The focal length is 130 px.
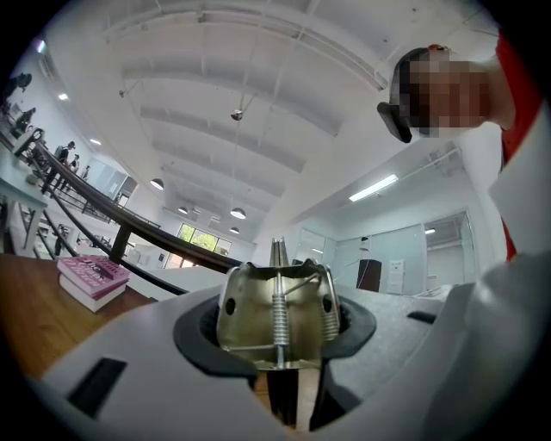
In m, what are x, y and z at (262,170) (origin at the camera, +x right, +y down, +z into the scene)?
(-0.423, -1.584, 4.060)

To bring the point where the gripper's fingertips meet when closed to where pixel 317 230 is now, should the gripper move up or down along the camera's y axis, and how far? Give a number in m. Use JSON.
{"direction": "down", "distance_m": 0.328}

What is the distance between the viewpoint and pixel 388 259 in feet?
7.48

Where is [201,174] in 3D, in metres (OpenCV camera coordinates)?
(-3.074, -1.841, 4.811)

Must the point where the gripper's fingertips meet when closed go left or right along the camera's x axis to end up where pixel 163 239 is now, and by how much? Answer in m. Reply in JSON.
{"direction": "left", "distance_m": 0.534}

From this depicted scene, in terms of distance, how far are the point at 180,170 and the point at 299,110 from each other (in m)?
5.34

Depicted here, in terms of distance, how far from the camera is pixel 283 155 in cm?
342.3

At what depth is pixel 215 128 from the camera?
9.653ft

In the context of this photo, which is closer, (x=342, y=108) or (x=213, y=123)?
(x=342, y=108)

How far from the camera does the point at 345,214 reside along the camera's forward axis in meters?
3.73

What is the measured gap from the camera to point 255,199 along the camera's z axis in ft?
18.73

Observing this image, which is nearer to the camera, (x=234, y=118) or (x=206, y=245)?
(x=234, y=118)

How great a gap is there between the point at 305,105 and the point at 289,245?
133.60 inches

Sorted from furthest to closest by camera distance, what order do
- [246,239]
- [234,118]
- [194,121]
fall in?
[246,239] > [194,121] > [234,118]

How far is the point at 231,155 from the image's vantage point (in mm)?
3752

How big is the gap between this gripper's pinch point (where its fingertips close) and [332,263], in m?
4.54

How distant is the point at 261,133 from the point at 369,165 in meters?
2.69

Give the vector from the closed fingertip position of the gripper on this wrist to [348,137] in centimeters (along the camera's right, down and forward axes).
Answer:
(121.0, -141.3, 168.0)

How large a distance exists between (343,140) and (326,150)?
1.968ft

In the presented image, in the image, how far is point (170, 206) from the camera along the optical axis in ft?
21.55

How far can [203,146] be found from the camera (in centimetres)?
358.4

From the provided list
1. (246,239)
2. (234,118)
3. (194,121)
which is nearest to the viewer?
(234,118)

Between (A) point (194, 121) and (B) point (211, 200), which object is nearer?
(A) point (194, 121)

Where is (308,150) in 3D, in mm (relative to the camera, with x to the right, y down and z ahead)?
(845, -1731, 3005)

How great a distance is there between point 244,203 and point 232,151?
304.0 centimetres

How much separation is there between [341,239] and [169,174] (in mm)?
7500

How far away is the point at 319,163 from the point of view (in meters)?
2.60
